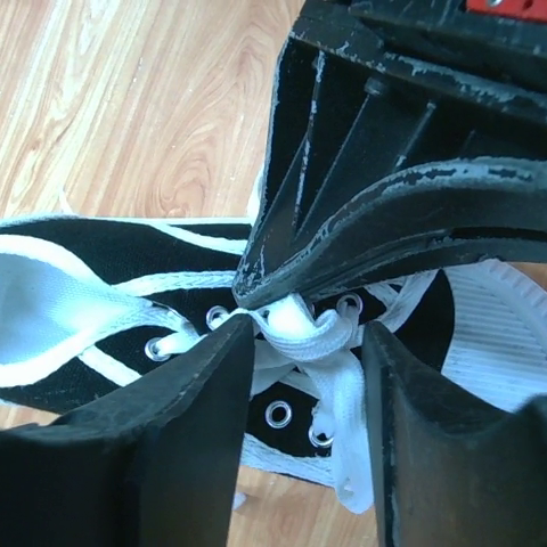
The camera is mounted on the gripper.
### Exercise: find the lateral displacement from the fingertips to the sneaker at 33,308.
111 mm left

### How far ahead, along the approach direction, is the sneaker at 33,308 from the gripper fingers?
Approximately 31 mm

